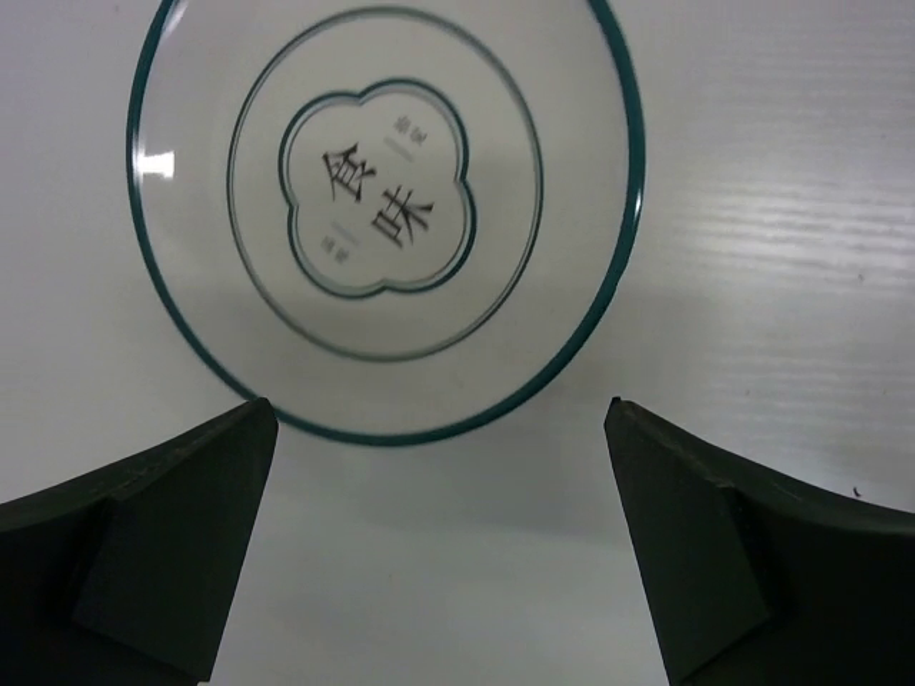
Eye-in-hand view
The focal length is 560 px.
**Question:** how far do I still have to push forward to be even with the white plate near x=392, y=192
I need it in millimeters.
**Answer:** 81

**Question:** How far do the fingertips need to slide left or right to match up with the white plate (millimeters)? Positive means right.
**Answer:** -17

